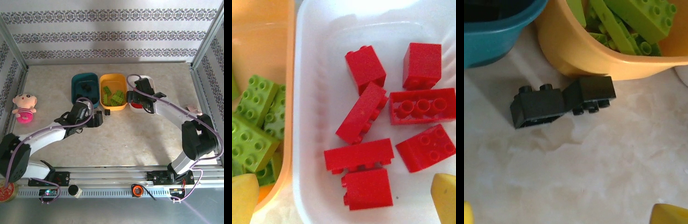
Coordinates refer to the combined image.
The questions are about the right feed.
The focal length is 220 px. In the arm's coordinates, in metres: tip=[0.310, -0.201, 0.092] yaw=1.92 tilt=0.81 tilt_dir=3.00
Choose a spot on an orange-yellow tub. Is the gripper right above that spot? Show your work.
Orange-yellow tub: pixel (625, 62)
Where the gripper would land: (516, 202)
Offset right in the picture: about 0.048 m
Offset up in the picture: about 0.090 m
Picture right, in the arm's axes = (cos(yaw), sin(yaw)) = (cos(1.92), sin(1.92)) = (-0.342, 0.940)
Picture up, in the arm's axes = (-sin(yaw), cos(yaw)) = (-0.940, -0.342)
Move = offset right * picture right + offset up * picture up = 0.048 * (-0.342, 0.940) + 0.090 * (-0.940, -0.342) = (-0.101, 0.014) m
Goal = tip + move = (0.310, -0.201) + (-0.101, 0.014) = (0.209, -0.187) m
Length of the move = sqrt((-0.101)^2 + 0.014^2) = 0.102 m
Lined up (within 0.02 m)? 0.102 >= 0.02, so no
